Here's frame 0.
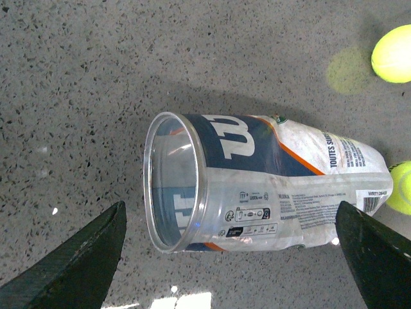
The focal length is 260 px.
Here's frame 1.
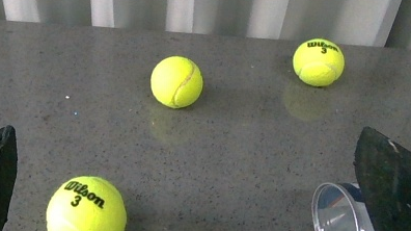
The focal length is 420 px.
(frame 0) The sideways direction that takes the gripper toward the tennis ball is right.
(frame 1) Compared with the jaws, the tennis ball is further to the left in the image.
